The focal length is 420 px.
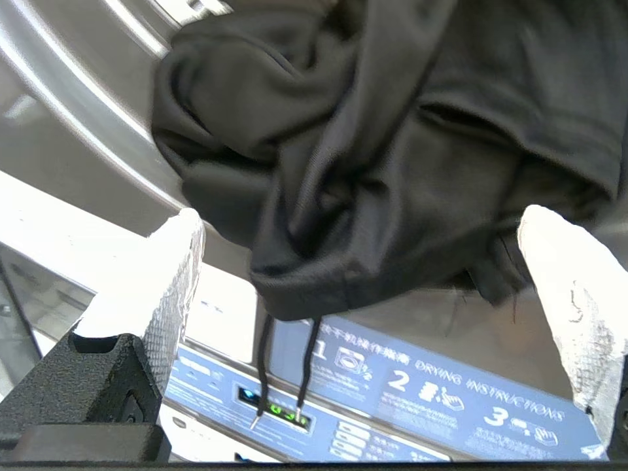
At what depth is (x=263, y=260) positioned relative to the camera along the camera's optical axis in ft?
0.630

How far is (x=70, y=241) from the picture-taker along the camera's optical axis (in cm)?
34.6

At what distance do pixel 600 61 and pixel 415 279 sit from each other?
115mm

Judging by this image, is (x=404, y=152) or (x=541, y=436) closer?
(x=404, y=152)

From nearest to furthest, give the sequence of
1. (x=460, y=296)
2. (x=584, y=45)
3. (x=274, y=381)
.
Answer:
(x=584, y=45) → (x=460, y=296) → (x=274, y=381)

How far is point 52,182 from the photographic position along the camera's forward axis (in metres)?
0.313

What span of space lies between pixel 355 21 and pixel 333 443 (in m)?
0.332

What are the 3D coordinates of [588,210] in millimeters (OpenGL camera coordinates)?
(120, 11, -182)

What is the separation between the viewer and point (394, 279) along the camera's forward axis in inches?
6.96

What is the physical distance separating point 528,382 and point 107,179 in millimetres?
294

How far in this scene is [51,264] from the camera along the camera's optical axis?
38.3 centimetres

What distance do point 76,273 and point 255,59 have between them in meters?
0.279

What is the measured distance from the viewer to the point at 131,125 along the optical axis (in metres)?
0.282

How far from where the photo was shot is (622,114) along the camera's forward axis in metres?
0.169

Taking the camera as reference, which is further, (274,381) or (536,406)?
(274,381)

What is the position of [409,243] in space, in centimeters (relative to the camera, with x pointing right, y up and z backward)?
(3.9, -0.3, -17.2)

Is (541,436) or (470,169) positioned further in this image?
(541,436)

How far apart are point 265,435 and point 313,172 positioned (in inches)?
12.69

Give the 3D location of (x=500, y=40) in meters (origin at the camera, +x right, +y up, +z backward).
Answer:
(0.075, 0.078, -0.168)

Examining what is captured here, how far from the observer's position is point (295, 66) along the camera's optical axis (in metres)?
0.189

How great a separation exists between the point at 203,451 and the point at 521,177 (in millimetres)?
468

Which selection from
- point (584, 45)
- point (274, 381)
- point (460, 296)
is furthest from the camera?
point (274, 381)

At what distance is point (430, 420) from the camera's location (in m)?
0.303
